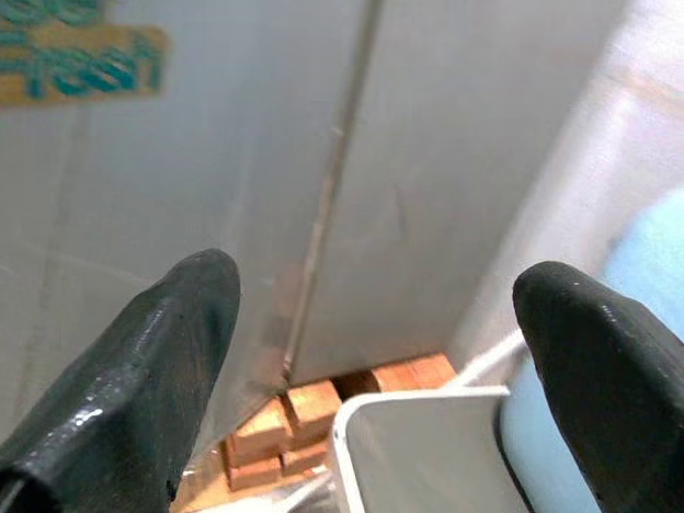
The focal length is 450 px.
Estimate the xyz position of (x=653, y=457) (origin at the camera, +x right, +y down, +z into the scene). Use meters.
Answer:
(0.044, 0.029, 0.063)

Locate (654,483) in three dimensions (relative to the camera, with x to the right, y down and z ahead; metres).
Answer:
(0.045, 0.032, 0.063)

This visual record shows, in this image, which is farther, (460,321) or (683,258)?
(460,321)

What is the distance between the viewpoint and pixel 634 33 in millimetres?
635

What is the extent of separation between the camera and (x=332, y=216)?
0.62 meters

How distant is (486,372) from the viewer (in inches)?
26.76

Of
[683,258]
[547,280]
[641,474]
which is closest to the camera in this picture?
[641,474]

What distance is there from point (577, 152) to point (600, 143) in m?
0.04

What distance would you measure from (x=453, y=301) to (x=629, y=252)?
407 mm

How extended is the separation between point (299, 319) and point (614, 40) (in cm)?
63.7

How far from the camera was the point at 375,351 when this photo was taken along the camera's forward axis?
0.88 m

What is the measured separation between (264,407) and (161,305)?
812 mm

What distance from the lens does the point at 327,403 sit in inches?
33.25

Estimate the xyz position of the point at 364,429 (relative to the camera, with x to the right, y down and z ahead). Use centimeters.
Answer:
(2.9, 22.6, 58.0)

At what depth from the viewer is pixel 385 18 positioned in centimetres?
47.6

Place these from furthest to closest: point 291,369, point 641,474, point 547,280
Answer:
point 291,369, point 547,280, point 641,474

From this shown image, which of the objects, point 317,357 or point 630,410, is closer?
point 630,410

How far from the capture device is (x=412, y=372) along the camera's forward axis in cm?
94.7

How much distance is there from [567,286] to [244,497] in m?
0.94

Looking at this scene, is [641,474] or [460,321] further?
[460,321]

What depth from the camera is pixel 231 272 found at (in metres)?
0.10

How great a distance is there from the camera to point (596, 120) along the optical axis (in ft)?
2.29
